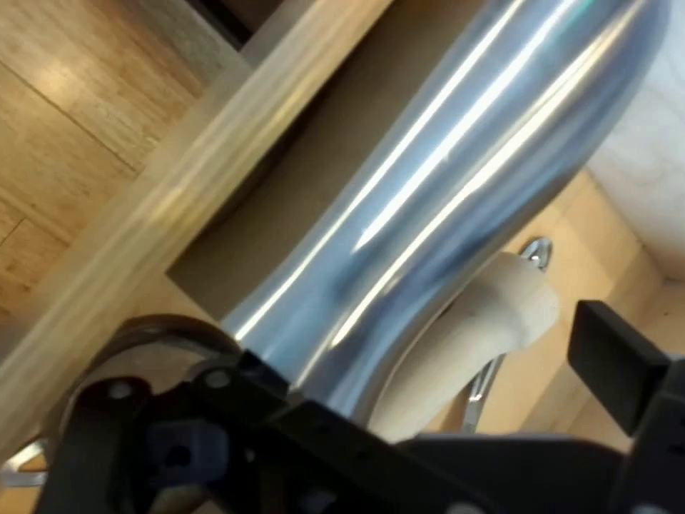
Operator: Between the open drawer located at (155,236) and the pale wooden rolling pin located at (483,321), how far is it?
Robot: About 14.7 cm apart.
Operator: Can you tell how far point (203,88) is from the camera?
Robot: It's 75.1 cm away.
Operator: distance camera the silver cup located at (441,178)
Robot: Around 14.6 cm.
